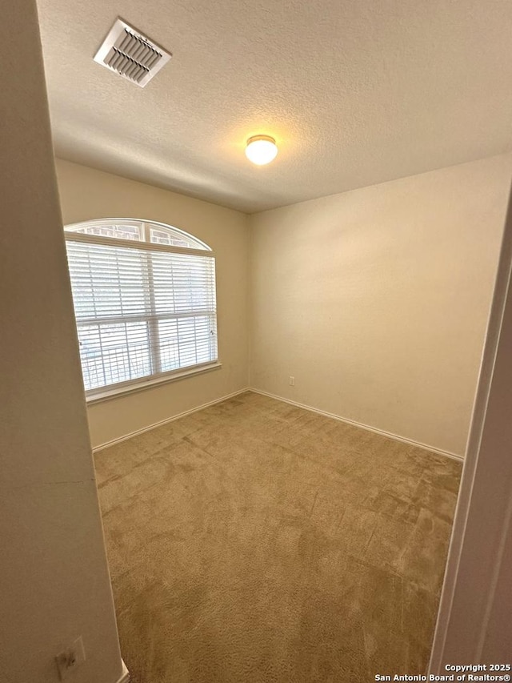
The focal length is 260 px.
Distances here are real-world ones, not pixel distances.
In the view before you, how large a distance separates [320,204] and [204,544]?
3.34 metres

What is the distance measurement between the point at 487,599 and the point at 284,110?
2211 millimetres

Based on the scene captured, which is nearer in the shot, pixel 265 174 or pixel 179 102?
pixel 179 102

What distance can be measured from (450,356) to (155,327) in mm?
3016

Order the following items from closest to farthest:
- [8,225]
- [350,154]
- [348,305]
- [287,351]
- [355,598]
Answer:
1. [8,225]
2. [355,598]
3. [350,154]
4. [348,305]
5. [287,351]

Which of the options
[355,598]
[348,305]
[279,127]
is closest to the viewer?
[355,598]

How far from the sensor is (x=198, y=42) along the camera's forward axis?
112 centimetres

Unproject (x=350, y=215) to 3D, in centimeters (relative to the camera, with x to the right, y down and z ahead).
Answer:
(103, -136, 278)

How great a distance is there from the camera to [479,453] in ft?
1.86

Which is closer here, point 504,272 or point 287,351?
point 504,272

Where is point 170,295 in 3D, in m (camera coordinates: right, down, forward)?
(-1.00, -0.55, 3.02)

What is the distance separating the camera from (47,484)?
749mm

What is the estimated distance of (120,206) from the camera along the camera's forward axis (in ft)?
8.13

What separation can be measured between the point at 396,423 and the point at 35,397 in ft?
9.90

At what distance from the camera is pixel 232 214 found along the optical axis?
11.4 ft

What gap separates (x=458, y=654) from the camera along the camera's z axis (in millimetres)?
692

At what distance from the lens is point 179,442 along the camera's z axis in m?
2.68

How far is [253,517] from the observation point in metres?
1.78

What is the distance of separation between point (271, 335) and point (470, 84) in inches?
111

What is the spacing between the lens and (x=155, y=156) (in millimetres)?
2059

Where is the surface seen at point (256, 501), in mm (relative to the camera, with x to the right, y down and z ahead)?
(3, 1197, 1918)

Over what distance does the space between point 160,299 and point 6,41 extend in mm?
2437

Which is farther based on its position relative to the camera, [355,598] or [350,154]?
[350,154]
